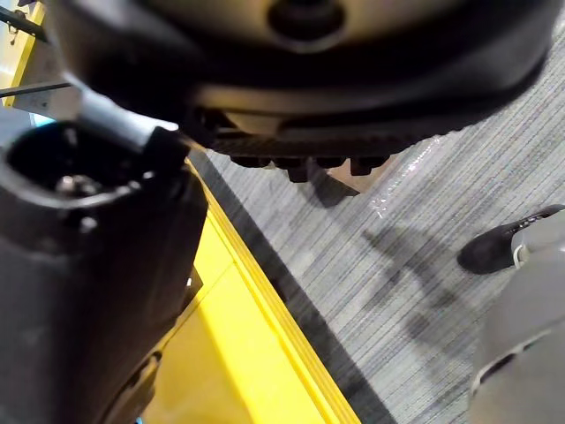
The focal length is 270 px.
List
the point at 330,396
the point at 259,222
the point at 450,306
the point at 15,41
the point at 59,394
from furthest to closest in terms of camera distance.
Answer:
the point at 15,41 → the point at 259,222 → the point at 450,306 → the point at 330,396 → the point at 59,394

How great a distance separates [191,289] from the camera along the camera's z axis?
2.057ft

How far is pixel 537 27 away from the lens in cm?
4.7

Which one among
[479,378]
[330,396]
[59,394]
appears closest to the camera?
[59,394]

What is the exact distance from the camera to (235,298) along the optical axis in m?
0.571

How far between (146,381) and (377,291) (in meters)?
0.636

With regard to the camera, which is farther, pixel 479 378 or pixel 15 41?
pixel 15 41

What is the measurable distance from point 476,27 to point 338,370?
2.486ft

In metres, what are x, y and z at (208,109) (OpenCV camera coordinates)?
(-0.015, -0.021, 0.052)

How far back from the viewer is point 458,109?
0.184 feet

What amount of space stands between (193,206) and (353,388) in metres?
0.737

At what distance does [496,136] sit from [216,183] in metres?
0.820

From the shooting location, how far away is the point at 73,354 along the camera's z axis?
0.045 m

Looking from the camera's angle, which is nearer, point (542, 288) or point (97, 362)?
point (97, 362)

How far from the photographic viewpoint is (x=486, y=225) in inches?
21.58

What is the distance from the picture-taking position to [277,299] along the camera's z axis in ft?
1.857

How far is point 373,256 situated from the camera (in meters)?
0.661

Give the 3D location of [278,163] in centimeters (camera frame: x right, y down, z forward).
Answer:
(-0.3, -1.9, 9.7)

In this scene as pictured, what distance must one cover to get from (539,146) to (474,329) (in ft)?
1.249

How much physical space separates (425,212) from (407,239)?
73 mm

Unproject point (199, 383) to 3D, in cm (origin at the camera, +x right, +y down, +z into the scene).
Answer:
(-19.7, 36.9, 59.9)

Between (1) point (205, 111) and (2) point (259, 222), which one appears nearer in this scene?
(1) point (205, 111)

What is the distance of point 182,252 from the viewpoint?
0.214 ft
